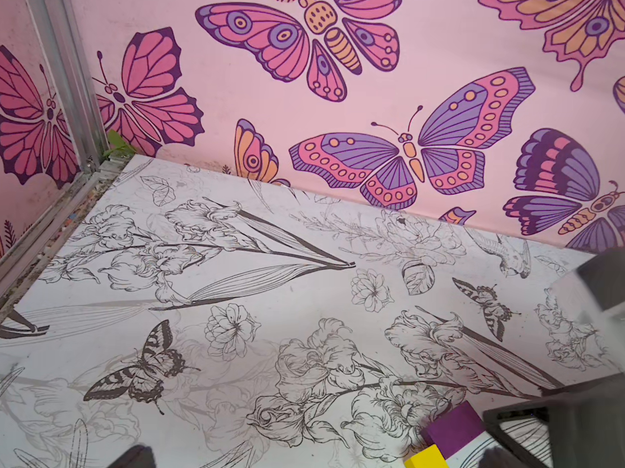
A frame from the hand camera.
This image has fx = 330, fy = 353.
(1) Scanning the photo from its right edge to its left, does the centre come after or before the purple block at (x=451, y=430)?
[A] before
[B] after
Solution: [B]
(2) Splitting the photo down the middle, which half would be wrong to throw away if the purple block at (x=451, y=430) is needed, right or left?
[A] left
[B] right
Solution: [B]
